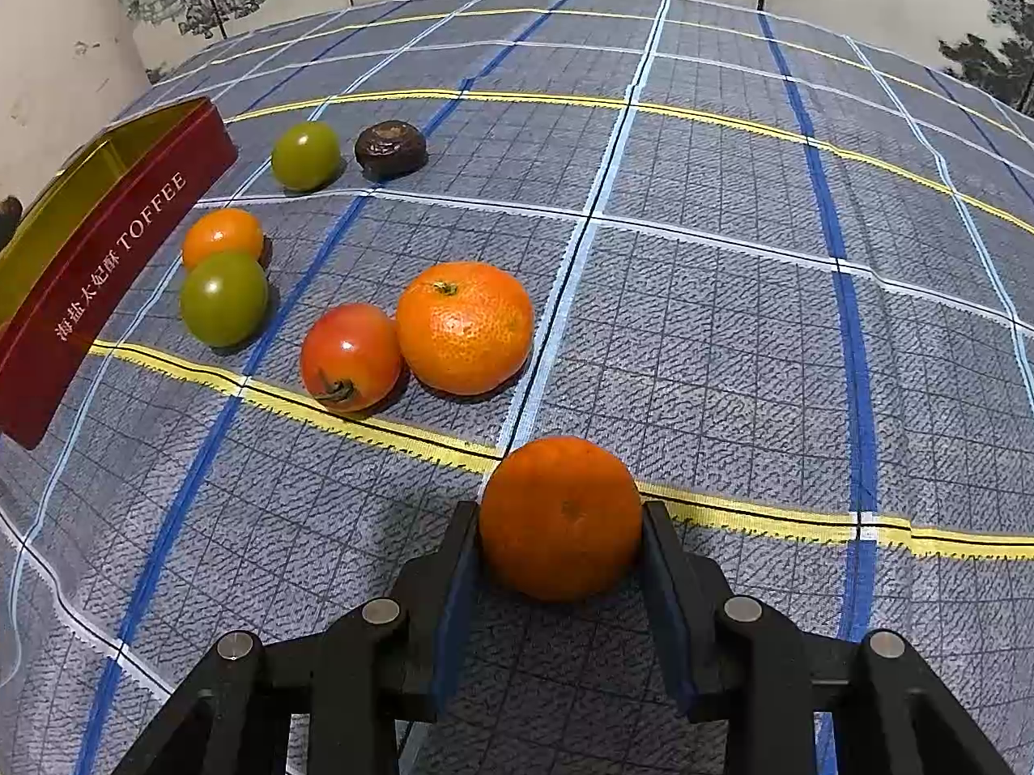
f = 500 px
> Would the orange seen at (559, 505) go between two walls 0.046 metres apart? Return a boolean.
True
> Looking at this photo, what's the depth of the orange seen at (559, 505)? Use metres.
About 0.102 metres.
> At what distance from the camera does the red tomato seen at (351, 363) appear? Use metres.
About 0.130 metres.
